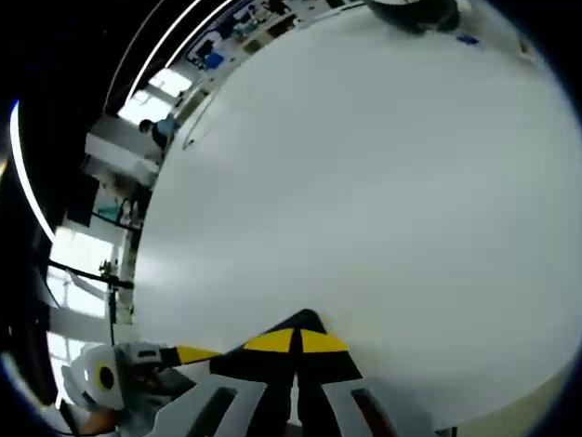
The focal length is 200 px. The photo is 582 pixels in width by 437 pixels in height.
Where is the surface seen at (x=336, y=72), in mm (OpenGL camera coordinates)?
(64, 216, -226)

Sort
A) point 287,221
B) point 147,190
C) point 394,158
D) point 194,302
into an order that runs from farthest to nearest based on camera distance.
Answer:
1. point 147,190
2. point 194,302
3. point 287,221
4. point 394,158

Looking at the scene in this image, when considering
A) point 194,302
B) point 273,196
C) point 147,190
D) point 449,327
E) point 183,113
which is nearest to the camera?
point 449,327

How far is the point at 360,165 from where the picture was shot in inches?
6.06

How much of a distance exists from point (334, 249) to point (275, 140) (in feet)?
0.548

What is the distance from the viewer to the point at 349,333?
0.113m

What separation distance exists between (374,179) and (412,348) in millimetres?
123

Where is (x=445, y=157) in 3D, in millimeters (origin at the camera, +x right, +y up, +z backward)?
(115, 49, -109)

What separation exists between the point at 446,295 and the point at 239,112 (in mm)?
457

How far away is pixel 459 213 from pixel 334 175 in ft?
0.352

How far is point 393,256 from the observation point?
11.5 centimetres

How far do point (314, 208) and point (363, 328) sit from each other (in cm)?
10.3

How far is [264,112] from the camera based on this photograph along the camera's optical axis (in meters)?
0.299

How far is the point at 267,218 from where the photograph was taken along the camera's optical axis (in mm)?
199

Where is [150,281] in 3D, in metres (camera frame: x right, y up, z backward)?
(-0.397, -0.165, -0.429)

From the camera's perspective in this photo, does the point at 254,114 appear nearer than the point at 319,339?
No

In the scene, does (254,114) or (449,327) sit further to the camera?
(254,114)

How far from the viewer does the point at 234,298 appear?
0.190 metres

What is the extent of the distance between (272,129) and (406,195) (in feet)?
0.671

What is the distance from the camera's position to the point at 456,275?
8.4 cm

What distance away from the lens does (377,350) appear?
9.6 centimetres

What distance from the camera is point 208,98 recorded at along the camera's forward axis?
0.824 meters

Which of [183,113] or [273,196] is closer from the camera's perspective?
[273,196]
